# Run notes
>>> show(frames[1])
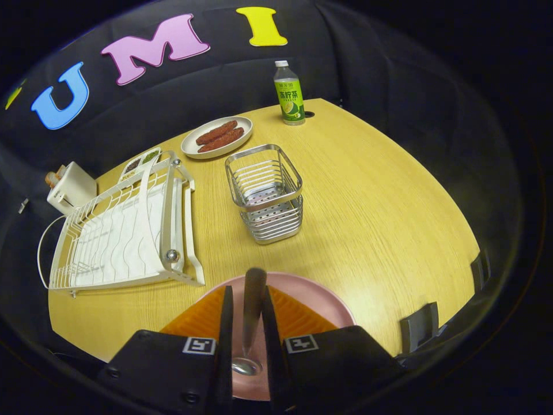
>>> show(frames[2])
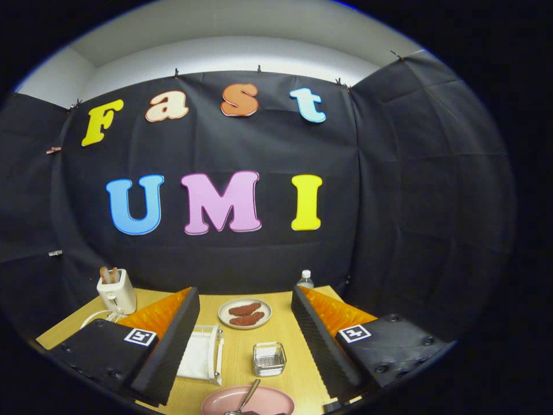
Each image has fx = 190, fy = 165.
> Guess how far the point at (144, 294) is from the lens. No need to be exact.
The point at (144, 294) sits about 0.63 m away.
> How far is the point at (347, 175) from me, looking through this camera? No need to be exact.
0.95 m or so.
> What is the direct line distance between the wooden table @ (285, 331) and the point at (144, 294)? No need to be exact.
~0.66 m
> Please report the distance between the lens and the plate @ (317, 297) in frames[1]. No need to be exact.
I'd estimate 0.18 m.
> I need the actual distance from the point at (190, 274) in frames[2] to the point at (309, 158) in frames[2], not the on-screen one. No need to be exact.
They're about 0.85 m apart.
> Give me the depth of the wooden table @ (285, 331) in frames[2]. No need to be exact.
It's 0.48 m away.
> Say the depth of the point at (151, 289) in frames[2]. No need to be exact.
0.70 m from the camera.
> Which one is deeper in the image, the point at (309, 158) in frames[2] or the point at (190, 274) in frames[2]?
Probably the point at (309, 158) in frames[2].
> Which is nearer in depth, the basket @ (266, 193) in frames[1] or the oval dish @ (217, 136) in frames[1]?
That would be the basket.
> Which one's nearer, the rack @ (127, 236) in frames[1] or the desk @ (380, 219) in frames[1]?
Should be the desk.
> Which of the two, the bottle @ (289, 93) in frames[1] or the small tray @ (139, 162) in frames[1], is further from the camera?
The small tray lies farther out.
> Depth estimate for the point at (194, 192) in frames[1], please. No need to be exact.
It's about 0.33 m away.
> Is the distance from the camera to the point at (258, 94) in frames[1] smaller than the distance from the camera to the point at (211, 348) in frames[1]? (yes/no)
No.
